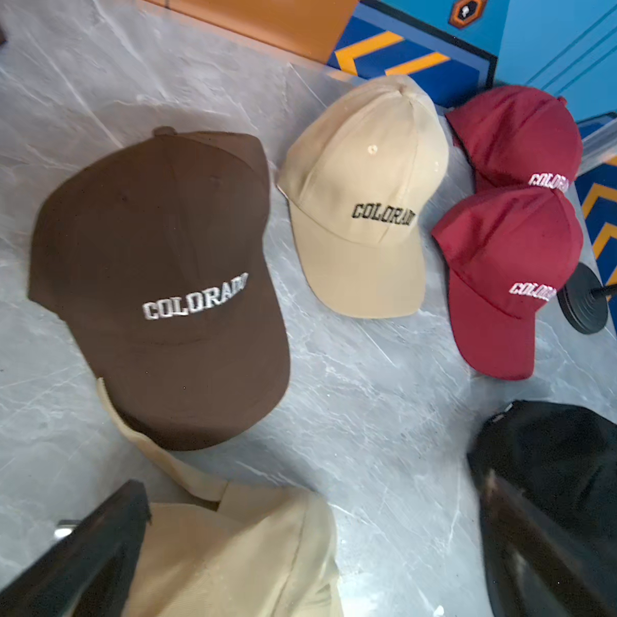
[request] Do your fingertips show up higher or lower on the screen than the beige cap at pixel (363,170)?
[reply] lower
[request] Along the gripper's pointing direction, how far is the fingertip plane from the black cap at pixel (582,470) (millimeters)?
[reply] ~171 mm
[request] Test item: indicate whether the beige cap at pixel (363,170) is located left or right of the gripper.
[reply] right
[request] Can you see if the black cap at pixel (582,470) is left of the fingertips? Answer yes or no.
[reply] no
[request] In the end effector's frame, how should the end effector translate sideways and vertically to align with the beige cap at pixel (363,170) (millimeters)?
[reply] right by 45 mm, up by 45 mm
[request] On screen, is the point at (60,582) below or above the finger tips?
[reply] below
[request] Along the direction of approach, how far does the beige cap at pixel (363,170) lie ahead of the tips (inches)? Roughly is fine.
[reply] ~11 in
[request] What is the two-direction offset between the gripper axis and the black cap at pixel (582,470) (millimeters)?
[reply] right by 263 mm, down by 203 mm
